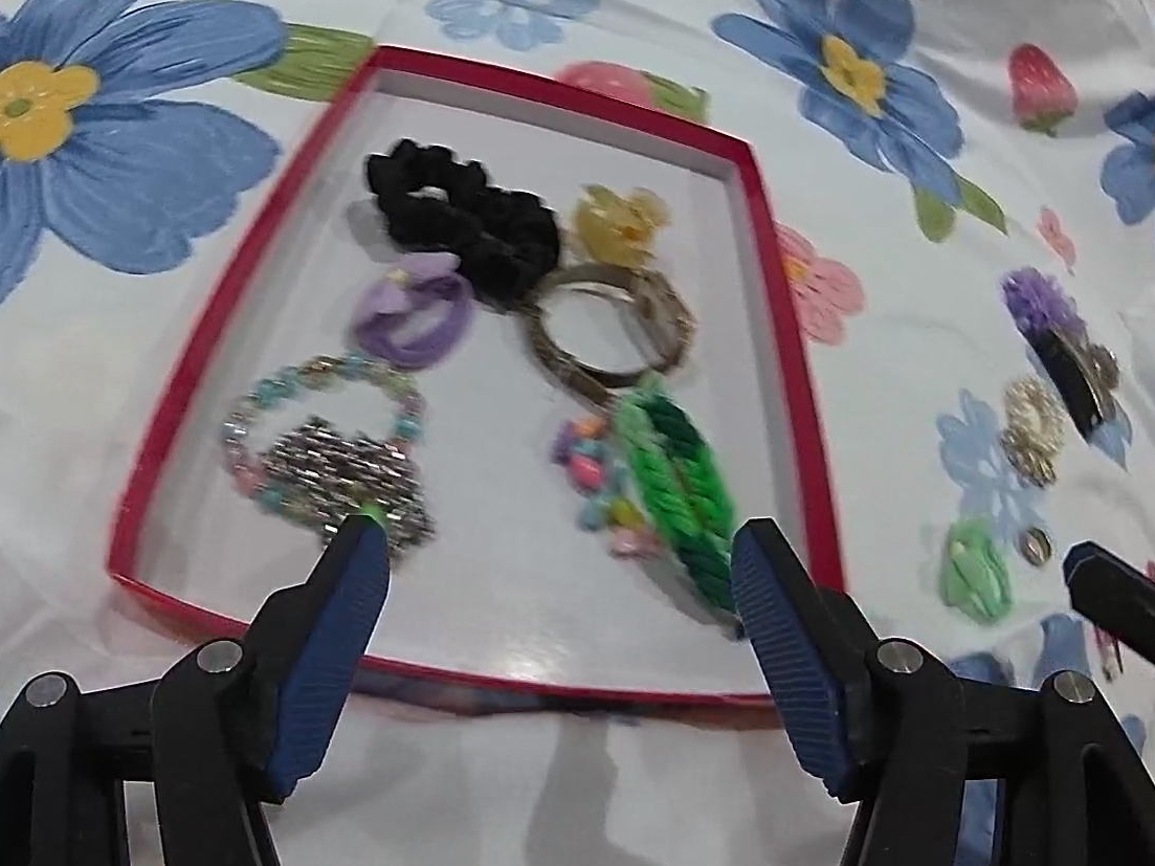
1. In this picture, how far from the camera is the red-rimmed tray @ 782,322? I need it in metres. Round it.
Around 0.26 m.
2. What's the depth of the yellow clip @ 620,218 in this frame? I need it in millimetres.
It's about 267 mm away.
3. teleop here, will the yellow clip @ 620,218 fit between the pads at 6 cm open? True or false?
true
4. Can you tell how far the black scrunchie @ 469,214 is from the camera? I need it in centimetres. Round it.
It's roughly 27 cm from the lens.
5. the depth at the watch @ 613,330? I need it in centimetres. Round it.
Maybe 26 cm.
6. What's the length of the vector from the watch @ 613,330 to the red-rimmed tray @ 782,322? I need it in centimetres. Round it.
It's about 7 cm.
